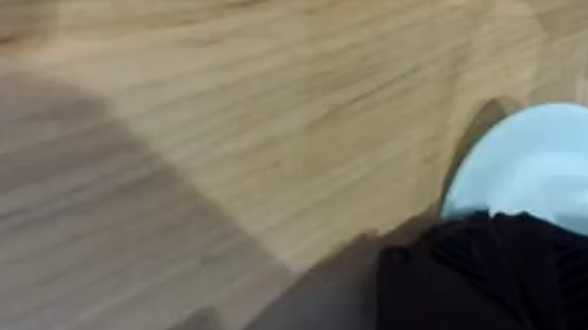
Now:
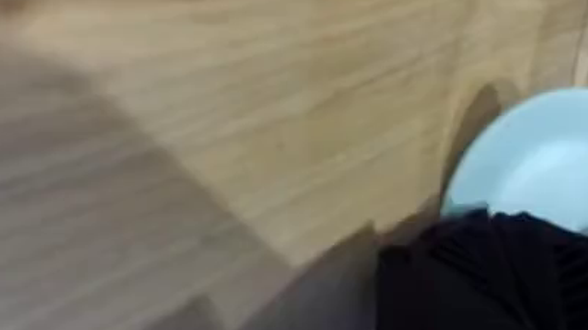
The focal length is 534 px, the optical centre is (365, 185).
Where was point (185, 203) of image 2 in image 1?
[184, 221]
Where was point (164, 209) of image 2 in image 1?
[164, 228]
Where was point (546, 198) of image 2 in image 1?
[548, 203]
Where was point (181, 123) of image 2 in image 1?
[177, 144]
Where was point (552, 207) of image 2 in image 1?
[555, 211]
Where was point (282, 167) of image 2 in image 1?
[280, 182]
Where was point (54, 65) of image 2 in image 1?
[51, 94]
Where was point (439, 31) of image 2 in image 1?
[435, 40]
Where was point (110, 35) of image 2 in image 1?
[105, 63]
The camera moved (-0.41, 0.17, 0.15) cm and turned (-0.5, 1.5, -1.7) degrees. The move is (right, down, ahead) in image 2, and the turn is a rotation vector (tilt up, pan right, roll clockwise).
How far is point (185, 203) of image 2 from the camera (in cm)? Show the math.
Match in image 1: (184, 221)
Lens distortion: small
Without the rotation = (184, 221) rotated by (0.5, -1.5, 1.7) degrees = (167, 211)
Parallax in x = 167 − 185 = -18 px
Pixels from centre = 167 − 365 = -198 px
Depth = (focal length × move right − pixels from centre × move ahead) ÷ parallax = (534 × (-0.41) − (-198) × 0.15) ÷ (-18) = (-218.94 − (-29.7)) ÷ (-18) = -189.24 ÷ (-18) = 10.5 cm
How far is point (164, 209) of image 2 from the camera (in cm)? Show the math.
Match in image 1: (164, 228)
Lens distortion: small
Without the rotation = (164, 228) rotated by (0.5, -1.5, 1.7) degrees = (147, 217)
Parallax in x = 147 − 164 = -17 px
Pixels from centre = 147 − 365 = -218 px
Depth = (focal length × move right − pixels from centre × move ahead) ÷ parallax = (534 × (-0.41) − (-218) × 0.15) ÷ (-17) = (-218.94 − (-32.7)) ÷ (-17) = -186.24 ÷ (-17) = 11.0 cm
